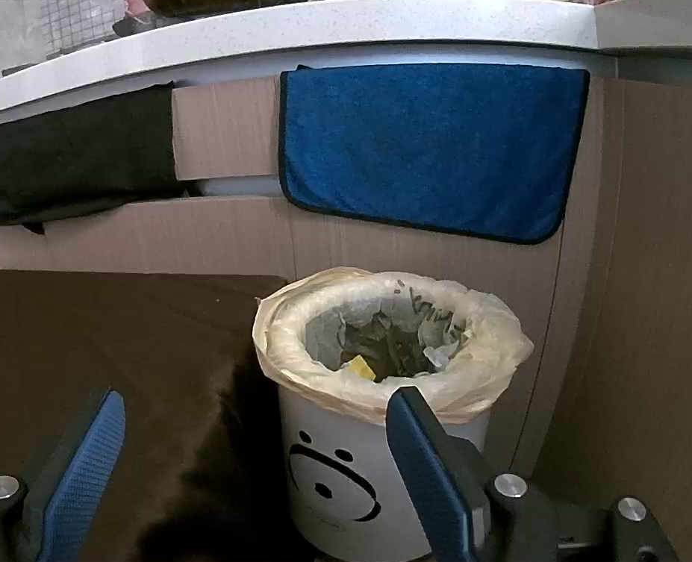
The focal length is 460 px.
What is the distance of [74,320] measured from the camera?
0.519 m

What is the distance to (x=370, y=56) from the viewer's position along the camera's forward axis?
19.94 inches

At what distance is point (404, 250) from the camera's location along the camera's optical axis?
1.954 feet

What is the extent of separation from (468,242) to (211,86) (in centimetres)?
38.3

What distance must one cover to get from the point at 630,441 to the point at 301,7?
23.71 inches

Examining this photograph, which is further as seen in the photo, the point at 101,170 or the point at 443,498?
the point at 101,170

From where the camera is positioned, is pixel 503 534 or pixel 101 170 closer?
pixel 503 534

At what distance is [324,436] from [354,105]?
0.367 metres

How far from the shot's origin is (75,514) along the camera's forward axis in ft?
0.235

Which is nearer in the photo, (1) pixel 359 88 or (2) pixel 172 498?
(2) pixel 172 498

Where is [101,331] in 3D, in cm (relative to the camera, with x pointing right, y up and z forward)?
(-29.3, -6.3, 49.9)

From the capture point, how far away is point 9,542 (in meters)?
0.053

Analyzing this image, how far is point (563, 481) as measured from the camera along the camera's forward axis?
59.1 centimetres

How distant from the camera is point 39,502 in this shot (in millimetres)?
63

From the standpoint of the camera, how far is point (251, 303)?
0.563m

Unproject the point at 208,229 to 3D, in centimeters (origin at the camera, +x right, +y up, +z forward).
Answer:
(-19.0, 7.2, 61.8)

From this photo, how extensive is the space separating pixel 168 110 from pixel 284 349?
1.172ft
